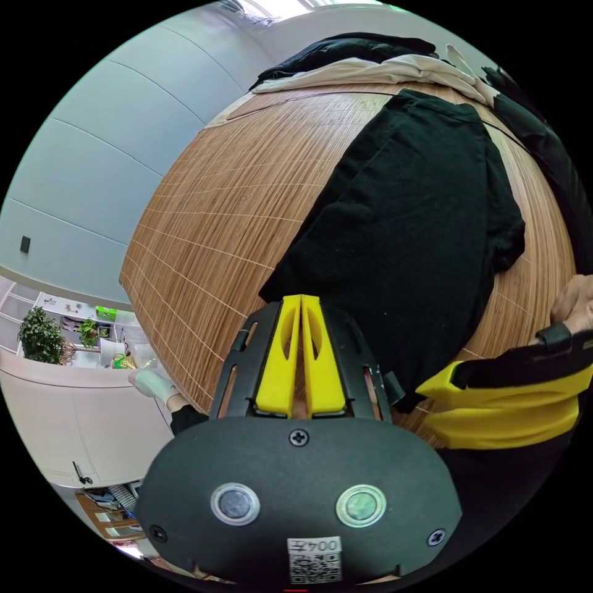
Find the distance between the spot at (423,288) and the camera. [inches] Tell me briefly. The estimated depth of the spot at (423,288) from the camera is 5.6 inches.
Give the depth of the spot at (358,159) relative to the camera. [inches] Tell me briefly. From where the picture was taken, the spot at (358,159) is about 7.9 inches away.
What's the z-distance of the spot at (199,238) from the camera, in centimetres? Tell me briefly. The spot at (199,238) sits 34.2 centimetres from the camera.
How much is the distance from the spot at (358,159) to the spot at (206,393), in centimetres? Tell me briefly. From the spot at (358,159) to the spot at (206,393) it is 44.9 centimetres.
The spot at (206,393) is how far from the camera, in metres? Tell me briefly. Seen from the camera, the spot at (206,393) lies at a depth of 0.254 metres.
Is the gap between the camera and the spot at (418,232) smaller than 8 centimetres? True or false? false
